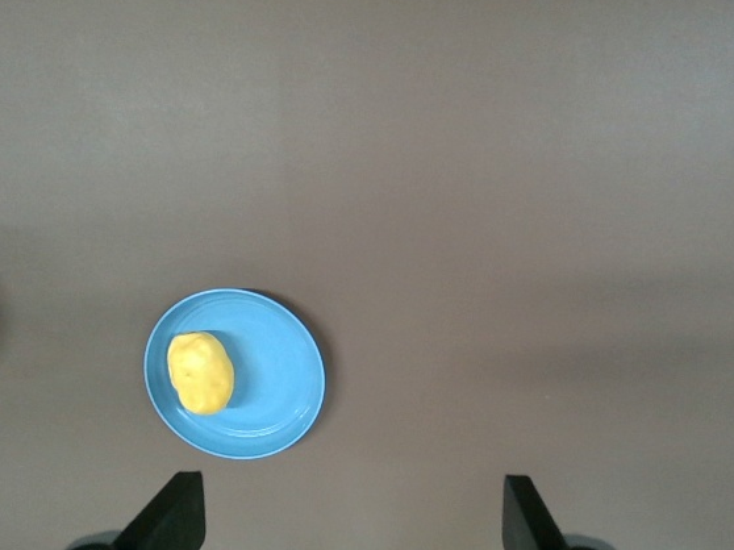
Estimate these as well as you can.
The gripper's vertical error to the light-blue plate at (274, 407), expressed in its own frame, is 10.8 centimeters down.
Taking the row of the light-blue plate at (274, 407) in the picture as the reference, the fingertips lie below it.
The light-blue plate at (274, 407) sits 43.5 centimeters from the gripper's fingertips.
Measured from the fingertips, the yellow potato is 40.3 centimeters away.
